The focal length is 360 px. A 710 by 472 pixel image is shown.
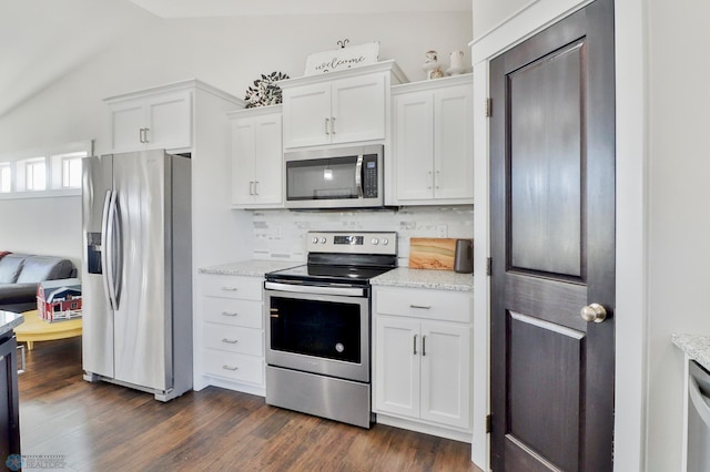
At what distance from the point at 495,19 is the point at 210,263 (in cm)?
244

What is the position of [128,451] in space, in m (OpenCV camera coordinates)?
(-1.23, 1.17, 1.95)

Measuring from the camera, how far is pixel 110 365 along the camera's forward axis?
8.82ft

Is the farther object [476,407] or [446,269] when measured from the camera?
[446,269]

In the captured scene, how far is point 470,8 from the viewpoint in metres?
2.53

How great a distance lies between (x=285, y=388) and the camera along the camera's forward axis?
7.84 feet

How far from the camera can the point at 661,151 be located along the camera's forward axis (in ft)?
3.54

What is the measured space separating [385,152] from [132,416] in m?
2.39

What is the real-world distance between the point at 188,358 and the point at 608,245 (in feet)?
8.86

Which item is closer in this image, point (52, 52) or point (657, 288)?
point (657, 288)

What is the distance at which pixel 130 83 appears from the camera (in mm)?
3932

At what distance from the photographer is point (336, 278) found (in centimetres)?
224

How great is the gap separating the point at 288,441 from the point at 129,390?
4.73 ft

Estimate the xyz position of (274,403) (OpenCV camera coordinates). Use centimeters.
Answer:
(-54, 113, 242)

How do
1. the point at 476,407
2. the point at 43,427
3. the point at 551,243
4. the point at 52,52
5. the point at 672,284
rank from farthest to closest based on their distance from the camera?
1. the point at 52,52
2. the point at 43,427
3. the point at 476,407
4. the point at 551,243
5. the point at 672,284

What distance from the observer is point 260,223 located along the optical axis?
3258mm

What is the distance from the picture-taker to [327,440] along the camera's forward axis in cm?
207

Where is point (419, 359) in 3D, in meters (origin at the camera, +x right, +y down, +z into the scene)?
(0.37, 0.71, 2.07)

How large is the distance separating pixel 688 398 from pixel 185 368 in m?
2.78

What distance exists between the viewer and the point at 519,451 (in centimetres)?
162

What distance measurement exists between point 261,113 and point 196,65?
1.26 meters

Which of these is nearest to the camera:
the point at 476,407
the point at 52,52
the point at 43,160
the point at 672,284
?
the point at 672,284

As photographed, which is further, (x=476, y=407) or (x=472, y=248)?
(x=472, y=248)
